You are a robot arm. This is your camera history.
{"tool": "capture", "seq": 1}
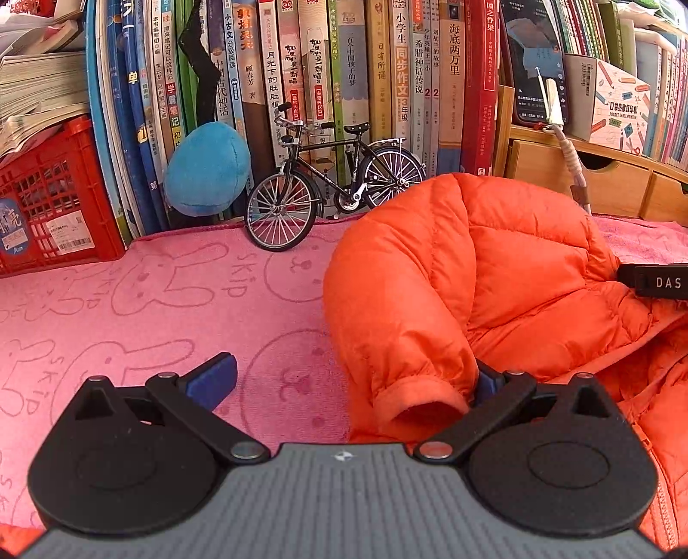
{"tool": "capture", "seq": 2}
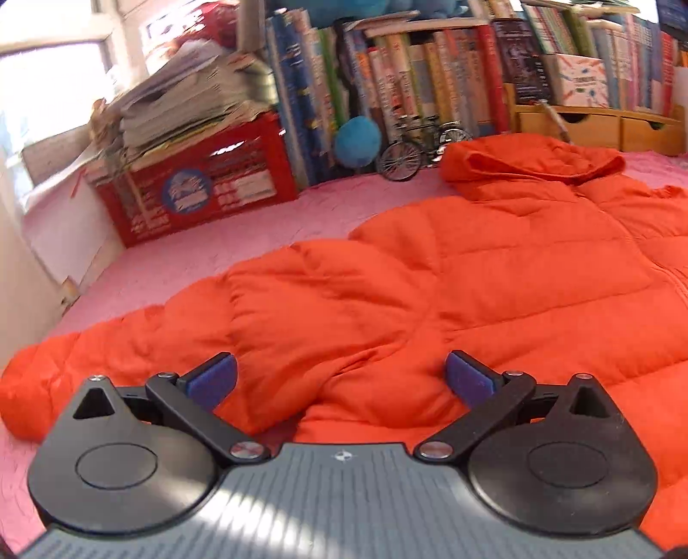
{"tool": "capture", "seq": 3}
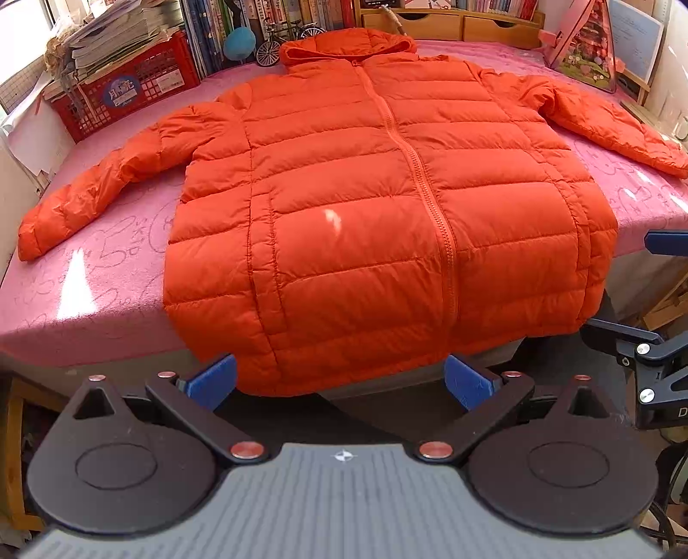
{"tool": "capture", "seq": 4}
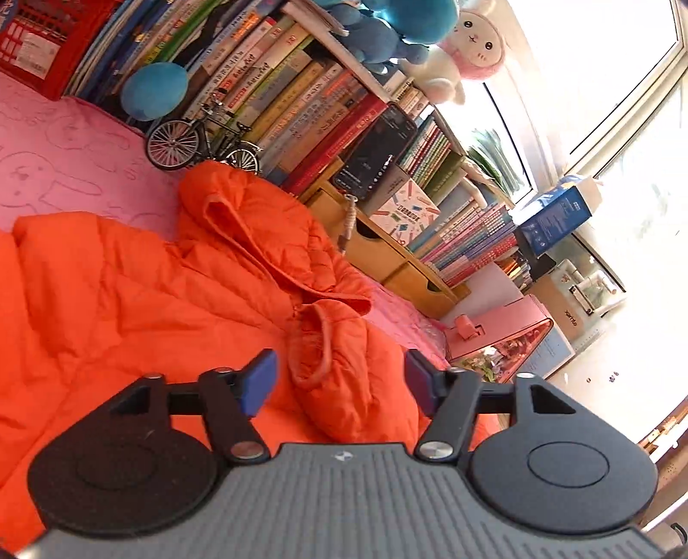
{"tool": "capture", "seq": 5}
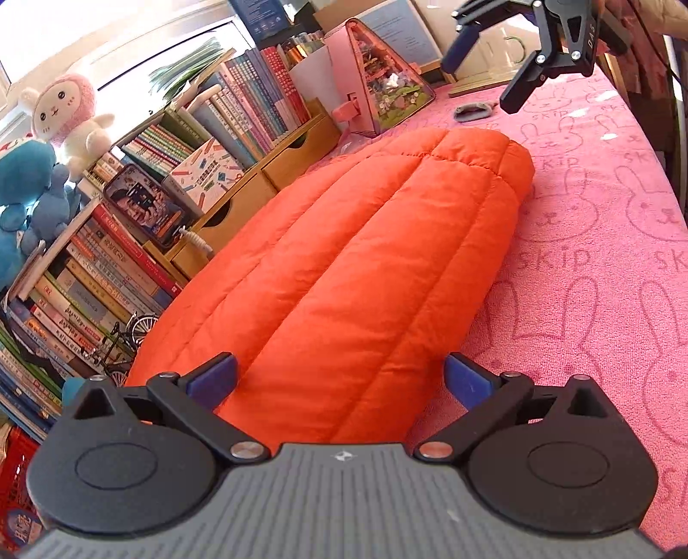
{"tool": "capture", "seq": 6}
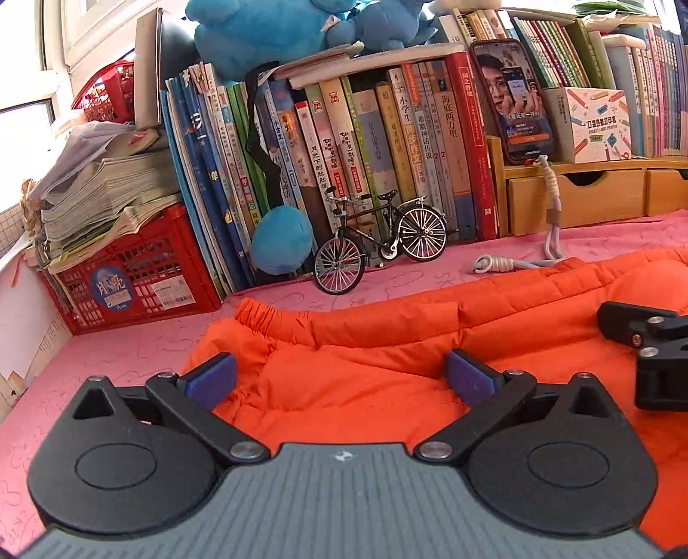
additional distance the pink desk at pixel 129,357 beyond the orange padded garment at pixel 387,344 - 18 cm
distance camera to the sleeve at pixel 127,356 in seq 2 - 16 cm
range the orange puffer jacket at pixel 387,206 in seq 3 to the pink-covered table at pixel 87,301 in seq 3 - 32 cm
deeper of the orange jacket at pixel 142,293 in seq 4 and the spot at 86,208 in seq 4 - the spot at 86,208 in seq 4
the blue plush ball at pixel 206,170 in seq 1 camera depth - 21 cm
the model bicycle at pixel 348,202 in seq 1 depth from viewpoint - 26 cm
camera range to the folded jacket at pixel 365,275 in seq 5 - 16 cm
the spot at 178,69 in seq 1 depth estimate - 20 cm
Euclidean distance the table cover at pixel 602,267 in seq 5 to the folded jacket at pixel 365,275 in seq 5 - 15 cm
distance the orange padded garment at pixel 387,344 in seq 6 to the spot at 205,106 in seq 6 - 31 cm
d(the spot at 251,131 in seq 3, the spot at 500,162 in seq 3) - 27 cm
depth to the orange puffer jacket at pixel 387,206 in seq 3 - 25 cm
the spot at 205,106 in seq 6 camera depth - 29 cm
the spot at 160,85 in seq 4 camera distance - 25 cm
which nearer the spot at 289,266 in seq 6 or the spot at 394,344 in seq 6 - the spot at 394,344 in seq 6
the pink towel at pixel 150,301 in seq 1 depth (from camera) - 20 cm
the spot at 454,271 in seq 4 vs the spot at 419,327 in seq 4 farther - the spot at 454,271 in seq 4
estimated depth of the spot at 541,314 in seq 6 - 14 cm
